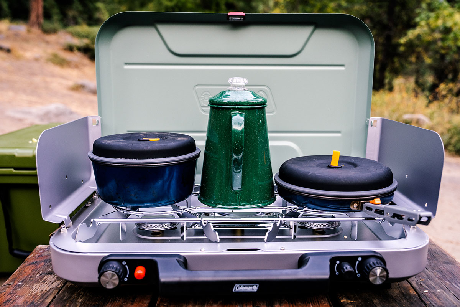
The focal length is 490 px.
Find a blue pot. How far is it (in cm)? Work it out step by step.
Pixel: (145, 180)
Endpoints: (96, 181), (194, 177)
Size in the image = sqrt((194 - 96)^2 + (181 - 177)^2) = 98 px
True size ≈ 16.2 cm
Distance = focal length * true size / size in the image = 490 * 16.2 / 98 = 81.0 cm
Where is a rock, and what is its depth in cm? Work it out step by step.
Pixel: (44, 113)
Endpoints: (7, 113), (79, 114)
Size in the image = sqrt((79 - 7)^2 + (114 - 113)^2) = 72 px
True size ≈ 59.0 cm
Distance = focal length * true size / size in the image = 490 * 59.0 / 72 = 401.5 cm
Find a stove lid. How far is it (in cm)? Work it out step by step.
Pixel: (247, 48)
Endpoints: (96, 62), (369, 85)
Size in the image = sqrt((369 - 96)^2 + (85 - 62)^2) = 274 px
True size ≈ 58.6 cm
Distance = focal length * true size / size in the image = 490 * 58.6 / 274 = 104.8 cm
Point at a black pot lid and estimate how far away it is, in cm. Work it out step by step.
Pixel: (336, 175)
Endpoints: (279, 171), (392, 177)
Size in the image = sqrt((392 - 279)^2 + (177 - 171)^2) = 113 px
True size ≈ 18.6 cm
Distance = focal length * true size / size in the image = 490 * 18.6 / 113 = 80.7 cm
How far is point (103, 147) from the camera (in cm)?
80.1
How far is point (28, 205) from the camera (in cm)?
109.6
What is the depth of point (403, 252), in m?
0.743
